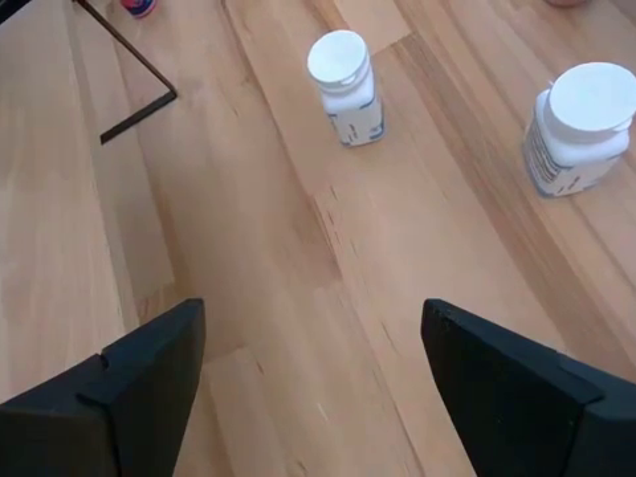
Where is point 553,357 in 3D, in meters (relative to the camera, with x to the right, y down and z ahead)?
(0.040, 0.020, 0.077)

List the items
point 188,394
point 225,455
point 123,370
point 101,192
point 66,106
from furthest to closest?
point 225,455 > point 66,106 > point 101,192 > point 188,394 > point 123,370

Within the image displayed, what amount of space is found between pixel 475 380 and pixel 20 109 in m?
0.316

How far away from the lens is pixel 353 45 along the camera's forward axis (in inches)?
10.98

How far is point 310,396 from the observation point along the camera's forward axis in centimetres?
31.4

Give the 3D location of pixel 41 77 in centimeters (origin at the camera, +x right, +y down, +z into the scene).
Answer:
(-18.5, -10.8, 27.0)

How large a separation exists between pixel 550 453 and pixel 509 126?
298 millimetres

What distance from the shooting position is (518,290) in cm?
29.4

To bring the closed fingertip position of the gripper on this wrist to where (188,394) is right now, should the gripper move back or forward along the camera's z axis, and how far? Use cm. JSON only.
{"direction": "back", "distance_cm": 2.0}

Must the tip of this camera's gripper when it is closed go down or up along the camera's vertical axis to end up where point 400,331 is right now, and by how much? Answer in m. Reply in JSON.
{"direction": "down", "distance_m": 0.047}

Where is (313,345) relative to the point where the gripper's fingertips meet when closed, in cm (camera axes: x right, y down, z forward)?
(-0.4, 6.1, 21.4)

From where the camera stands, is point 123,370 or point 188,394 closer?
point 123,370

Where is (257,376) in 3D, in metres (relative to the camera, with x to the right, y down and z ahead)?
(-0.047, 0.108, 0.329)

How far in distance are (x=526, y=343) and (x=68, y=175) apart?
0.250 meters

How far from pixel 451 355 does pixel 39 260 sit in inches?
9.16

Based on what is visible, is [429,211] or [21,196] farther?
[429,211]

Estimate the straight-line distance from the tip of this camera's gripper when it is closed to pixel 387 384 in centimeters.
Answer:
21.4

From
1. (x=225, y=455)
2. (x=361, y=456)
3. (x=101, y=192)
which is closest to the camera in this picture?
(x=101, y=192)

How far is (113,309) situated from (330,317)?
0.165m

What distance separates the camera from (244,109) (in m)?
0.396

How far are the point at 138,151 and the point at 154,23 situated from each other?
157 mm

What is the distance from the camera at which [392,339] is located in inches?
12.14

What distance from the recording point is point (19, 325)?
0.732 ft

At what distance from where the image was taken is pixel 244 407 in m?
0.326

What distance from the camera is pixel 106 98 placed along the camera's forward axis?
1.496ft

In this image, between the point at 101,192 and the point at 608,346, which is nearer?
the point at 101,192

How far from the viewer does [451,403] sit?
0.310 feet
